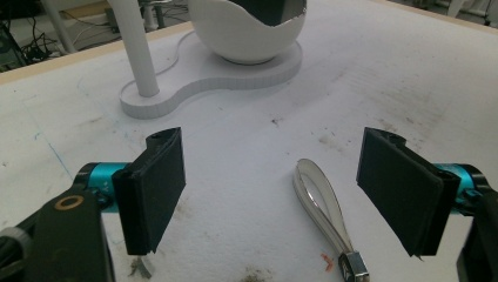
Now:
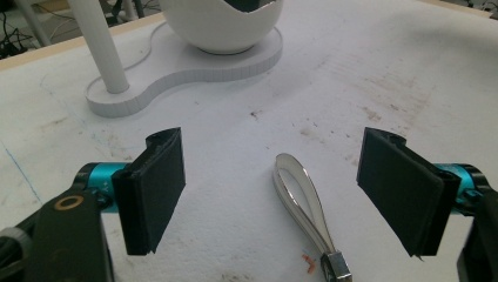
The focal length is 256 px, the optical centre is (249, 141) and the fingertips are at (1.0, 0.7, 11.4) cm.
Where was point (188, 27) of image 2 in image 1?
[215, 37]
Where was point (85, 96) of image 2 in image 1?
[119, 98]
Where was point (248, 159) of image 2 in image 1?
[270, 163]
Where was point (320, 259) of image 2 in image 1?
[338, 258]
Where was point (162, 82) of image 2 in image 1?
[189, 88]
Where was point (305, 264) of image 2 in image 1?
[324, 263]
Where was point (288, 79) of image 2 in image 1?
[307, 89]
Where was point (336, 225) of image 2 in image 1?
[355, 227]
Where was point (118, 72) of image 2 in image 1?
[150, 76]
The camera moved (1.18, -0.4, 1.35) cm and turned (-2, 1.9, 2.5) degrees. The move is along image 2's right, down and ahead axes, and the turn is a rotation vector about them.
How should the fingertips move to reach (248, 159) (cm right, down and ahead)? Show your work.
Match in image 1: (270, 163)
Lens distortion: small
Without the rotation = (270, 163) rotated by (2, -1.9, -2.5) degrees = (262, 153)
Disparity in x = 262 − 248 = 14 px
Pixels from centre = 262 − 249 = 13 px
Depth = (focal length × move right − pixels from centre × move ahead) ÷ disparity = (256 × 1.18 − 13 × 1.35) ÷ 14 = (302.08 − 17.55) ÷ 14 = 284.53 ÷ 14 = 20.3 cm
Right of the camera = (x − centre x) × depth ÷ focal length = (248 − 249) × 20.3 ÷ 256 = -0.1 cm
Down from the camera = (y − centre y) × depth ÷ focal length = (159 − 141) × 20.3 ÷ 256 = 1.4 cm
Offset = (right, down, depth) − fingertips = (-0.1, 1.4, 20.3) − (1.0, 0.7, 11.4) = (-1.1, 0.7, 8.9) cm
Would the fingertips close on that exact spot? no
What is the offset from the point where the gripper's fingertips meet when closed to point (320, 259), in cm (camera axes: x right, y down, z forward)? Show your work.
Match in image 1: (338, 258)
Lens distortion: small
Without the rotation = (338, 258) rotated by (2, -1.9, -2.5) degrees = (332, 242)
Disparity in y = 242 − 259 = -17 px
Pixels from centre = 242 − 141 = 101 px
Depth = (focal length × move down − pixels from centre × move ahead) ÷ disparity = (256 × (-0.4) − 101 × 1.35) ÷ (-17) = (-102.4 − 136.35) ÷ (-17) = -238.75 ÷ (-17) = 14.0 cm
Right of the camera = (x − centre x) × depth ÷ focal length = (320 − 249) × 14.0 ÷ 256 = 3.9 cm
Down from the camera = (y − centre y) × depth ÷ focal length = (259 − 141) × 14.0 ÷ 256 = 6.5 cm
Offset = (right, down, depth) − fingertips = (3.9, 6.5, 14.0) − (1.0, 0.7, 11.4) = (2.9, 5.8, 2.6) cm
Would the fingertips close on that exact spot? no
